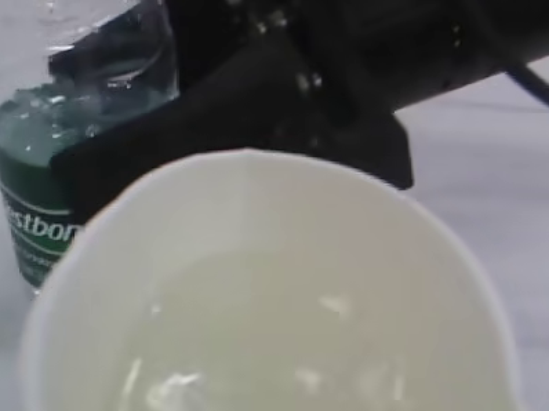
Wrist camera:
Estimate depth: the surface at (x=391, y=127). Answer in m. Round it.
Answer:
0.16 m
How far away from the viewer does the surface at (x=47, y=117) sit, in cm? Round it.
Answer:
18 cm
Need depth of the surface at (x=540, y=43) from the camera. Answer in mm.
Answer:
188 mm
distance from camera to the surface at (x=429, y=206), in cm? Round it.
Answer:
31 cm
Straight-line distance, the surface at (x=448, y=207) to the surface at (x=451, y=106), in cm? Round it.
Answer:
10 cm
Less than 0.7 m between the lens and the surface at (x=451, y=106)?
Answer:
Yep
